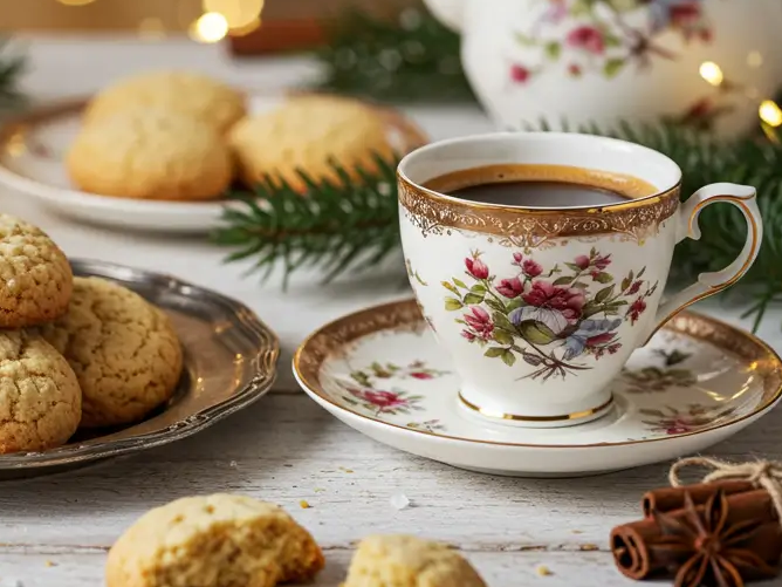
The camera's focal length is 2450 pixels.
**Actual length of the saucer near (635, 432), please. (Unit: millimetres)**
146mm

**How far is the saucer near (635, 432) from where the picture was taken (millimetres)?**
732mm

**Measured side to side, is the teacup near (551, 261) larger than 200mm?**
no

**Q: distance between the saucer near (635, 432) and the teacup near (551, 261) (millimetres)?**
62mm

